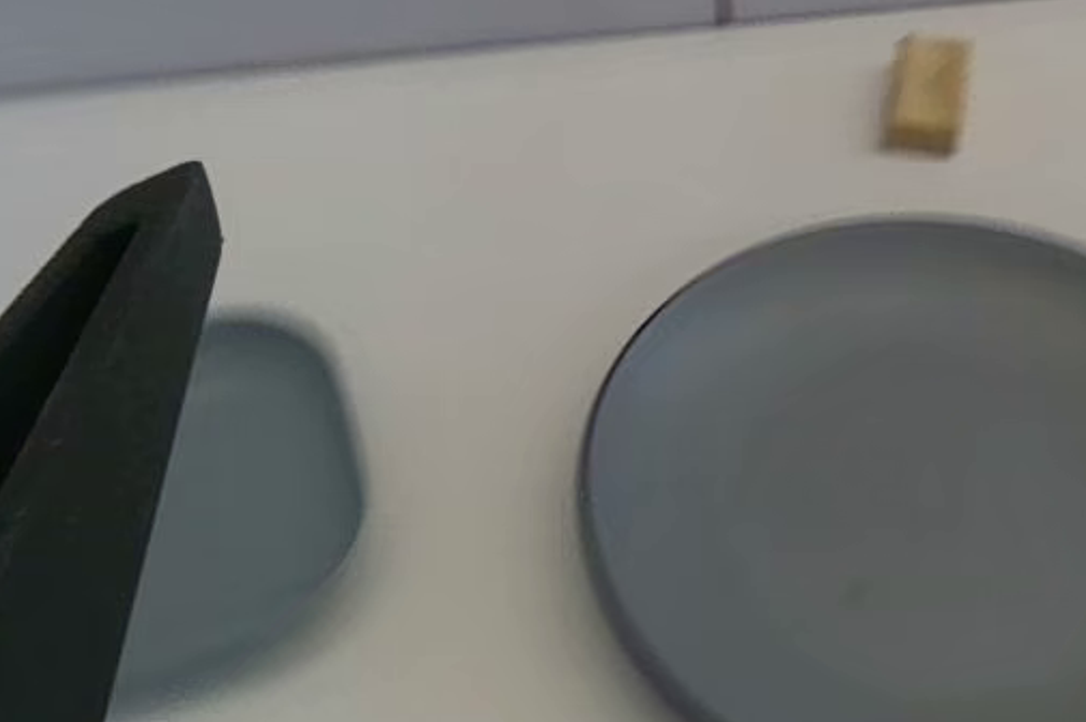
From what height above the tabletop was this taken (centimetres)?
37.1 centimeters

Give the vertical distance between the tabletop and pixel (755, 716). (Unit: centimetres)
1.5 centimeters

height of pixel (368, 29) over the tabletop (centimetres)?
1.6 centimeters

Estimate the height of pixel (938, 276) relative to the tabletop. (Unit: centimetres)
1.6 centimeters

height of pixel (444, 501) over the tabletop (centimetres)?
0.0 centimeters

